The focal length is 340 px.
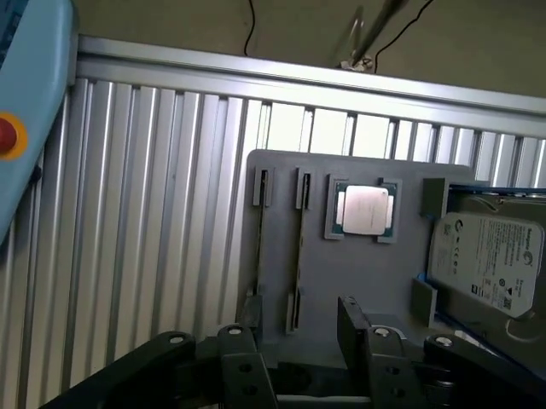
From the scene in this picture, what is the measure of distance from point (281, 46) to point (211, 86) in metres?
0.917

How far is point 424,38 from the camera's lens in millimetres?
1137

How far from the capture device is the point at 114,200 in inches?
12.17

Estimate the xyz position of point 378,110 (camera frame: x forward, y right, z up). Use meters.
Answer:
(0.309, 0.098, 0.091)

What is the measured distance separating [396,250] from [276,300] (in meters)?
0.119

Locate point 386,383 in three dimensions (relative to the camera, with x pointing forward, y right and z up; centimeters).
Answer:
(7.7, 2.6, -4.0)

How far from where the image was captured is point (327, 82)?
0.305 metres

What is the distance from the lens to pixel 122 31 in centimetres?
110.7

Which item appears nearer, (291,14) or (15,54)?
(15,54)

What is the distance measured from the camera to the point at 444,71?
1142 millimetres

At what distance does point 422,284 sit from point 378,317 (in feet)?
0.163

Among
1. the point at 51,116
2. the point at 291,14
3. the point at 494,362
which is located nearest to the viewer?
the point at 494,362

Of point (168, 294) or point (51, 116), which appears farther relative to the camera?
point (168, 294)

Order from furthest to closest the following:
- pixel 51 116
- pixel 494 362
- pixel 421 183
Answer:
pixel 421 183 → pixel 51 116 → pixel 494 362

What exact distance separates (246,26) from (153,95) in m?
0.947

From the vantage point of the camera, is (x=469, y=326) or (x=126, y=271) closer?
(x=469, y=326)

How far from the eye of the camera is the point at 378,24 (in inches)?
22.36

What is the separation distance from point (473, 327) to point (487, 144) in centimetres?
17.4

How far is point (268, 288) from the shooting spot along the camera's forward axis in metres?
0.309

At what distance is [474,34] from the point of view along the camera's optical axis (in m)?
1.143

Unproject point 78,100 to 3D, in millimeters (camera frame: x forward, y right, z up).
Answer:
(302, -175, 98)

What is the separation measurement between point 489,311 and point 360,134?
17.5cm

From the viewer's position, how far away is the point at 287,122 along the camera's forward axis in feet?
1.011
